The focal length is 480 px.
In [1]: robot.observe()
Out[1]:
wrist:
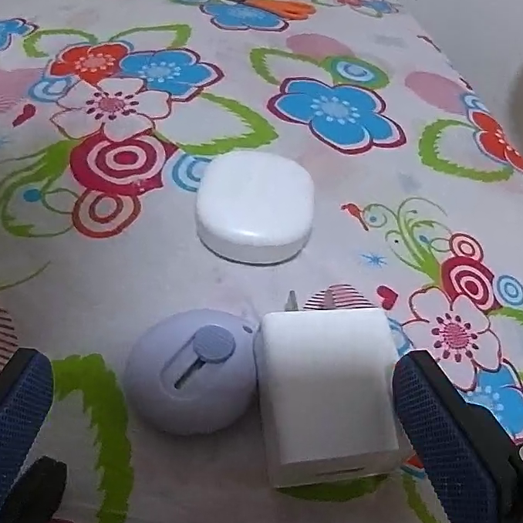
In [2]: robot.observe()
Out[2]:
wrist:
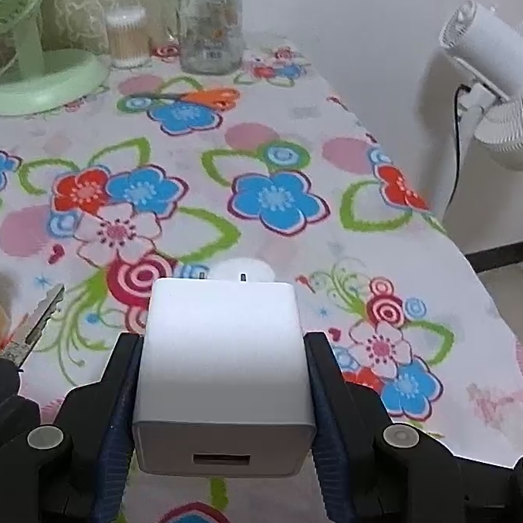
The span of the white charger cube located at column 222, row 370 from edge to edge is 3.8 centimetres.
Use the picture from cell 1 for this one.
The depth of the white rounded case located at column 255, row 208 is 17.7 centimetres.
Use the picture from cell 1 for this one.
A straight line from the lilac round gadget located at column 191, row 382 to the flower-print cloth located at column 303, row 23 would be 34.1 centimetres long.
